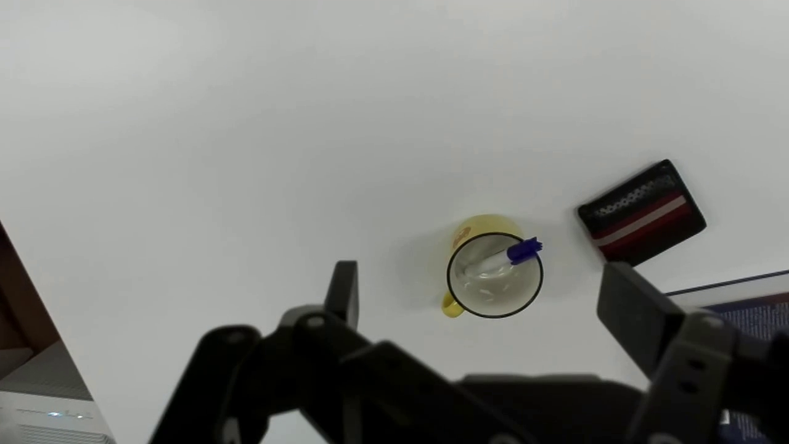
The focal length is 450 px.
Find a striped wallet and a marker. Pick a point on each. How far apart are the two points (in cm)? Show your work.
Striped wallet: at (644, 212), depth ≈ 48.5 cm
Marker: at (507, 258), depth ≈ 46.4 cm
Difference in the image plane ≈ 15.9 cm
Depth difference = 48.5 - 46.4 = 2.1 cm
Total distance = √(difference in the image plane² + depth difference²) = √(15.9² + 2.1²) = 16.0 cm
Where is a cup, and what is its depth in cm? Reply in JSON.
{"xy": [495, 300], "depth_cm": 48.2}
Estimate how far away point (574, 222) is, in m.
0.525
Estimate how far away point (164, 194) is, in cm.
56.1
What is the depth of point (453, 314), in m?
0.498
